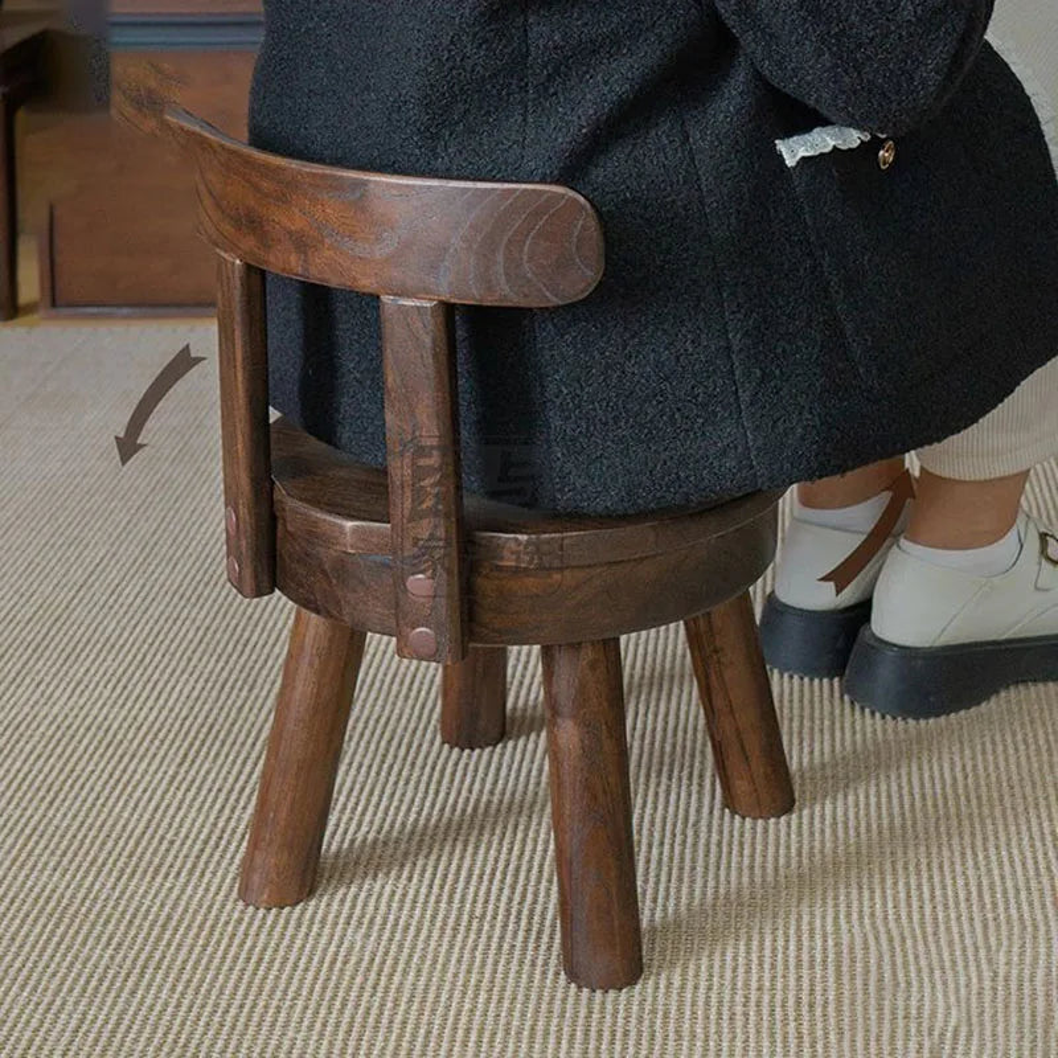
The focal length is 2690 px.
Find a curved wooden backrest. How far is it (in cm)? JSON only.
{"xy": [418, 325], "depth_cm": 138.4}
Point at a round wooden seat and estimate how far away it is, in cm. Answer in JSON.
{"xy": [509, 553], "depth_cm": 144.8}
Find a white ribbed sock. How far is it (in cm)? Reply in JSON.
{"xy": [971, 556], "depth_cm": 183.8}
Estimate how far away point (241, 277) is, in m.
1.46
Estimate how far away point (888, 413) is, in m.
1.45
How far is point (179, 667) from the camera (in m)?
1.95
